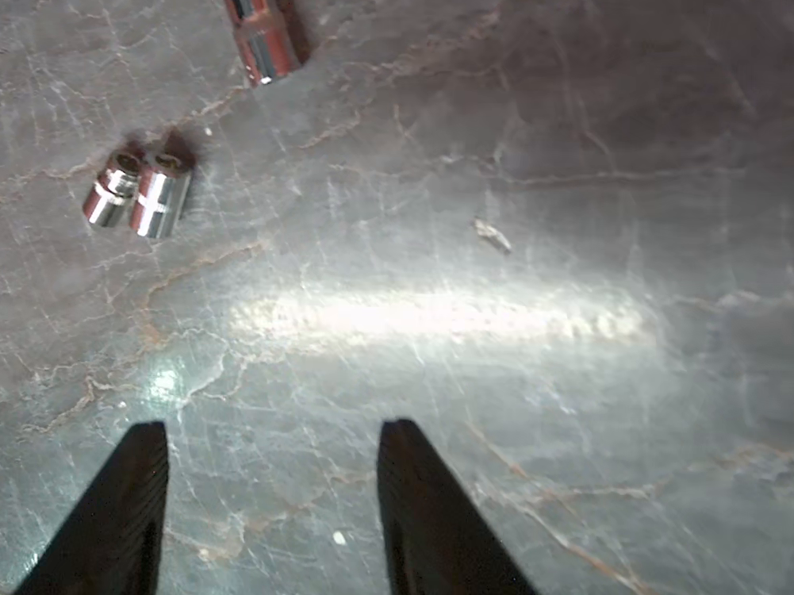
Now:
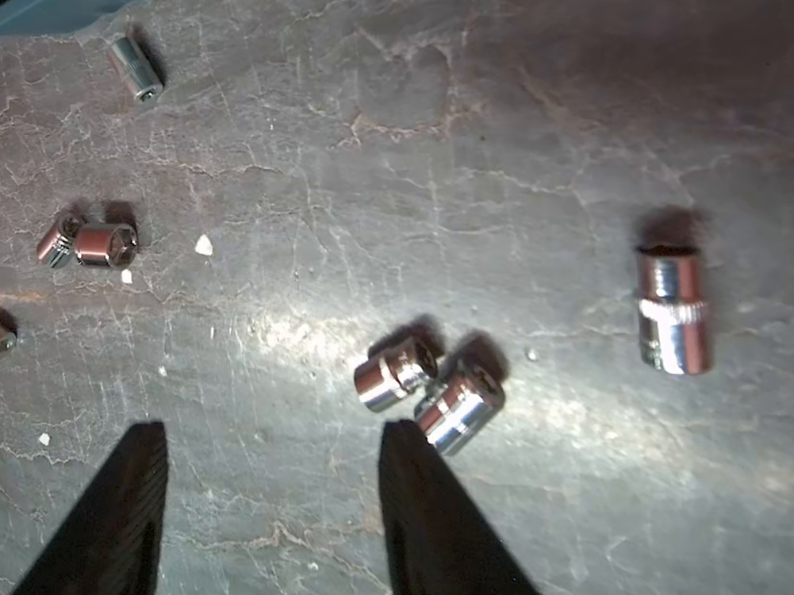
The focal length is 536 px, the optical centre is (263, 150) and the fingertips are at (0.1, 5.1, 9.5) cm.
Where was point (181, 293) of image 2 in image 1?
out of view
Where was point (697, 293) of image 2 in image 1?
[262, 4]
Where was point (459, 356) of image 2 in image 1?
[163, 157]
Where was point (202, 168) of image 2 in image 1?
out of view
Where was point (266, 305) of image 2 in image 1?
[28, 177]
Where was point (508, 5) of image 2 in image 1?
out of view
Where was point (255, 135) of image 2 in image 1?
out of view
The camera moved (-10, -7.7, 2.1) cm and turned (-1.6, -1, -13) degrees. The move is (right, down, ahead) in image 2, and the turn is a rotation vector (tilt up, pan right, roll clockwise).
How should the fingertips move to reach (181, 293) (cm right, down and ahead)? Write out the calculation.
Same point in image 1: out of view, so can't triangulate
Estimated depth ≈ 23.7 cm
Right of the camera ≈ -3.7 cm
Down from the camera ≈ 5.9 cm
Offset = (right, down, depth) - fingertips = (-3.7, 5.9, 23.7) - (0.1, 5.1, 9.5) = (-3.8, 0.8, 14.2) cm
If I closed now, would that point be between the fingertips? no
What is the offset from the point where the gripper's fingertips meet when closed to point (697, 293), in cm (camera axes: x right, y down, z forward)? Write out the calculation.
Same point in image 1: (262, 4)
Lens distortion: small
Corrected for the turn = (262, 4) rotated by (1.6, 1, 13) degrees = (306, -8)
Parallax in x = 306 - 697 = -391 px
Pixels from centre = 306 - 263 = 43 px
Depth = (focal length * move right - pixels from centre * move ahead) / parallax = (536 * (-10) - 43 * 2.1) / (-391) = (-5360 - 90.3) / (-391) = -5450.3 / (-391) = 13.9 cm
Right of the camera ≈ 11.3 cm
Down from the camera ≈ 3.5 cm
Offset = (right, down, depth) - fingertips = (11.3, 3.5, 13.9) - (0.1, 5.1, 9.5) = (11.2, -1.6, 4.4) cm
If I closed now, would that point be between the fingertips? no
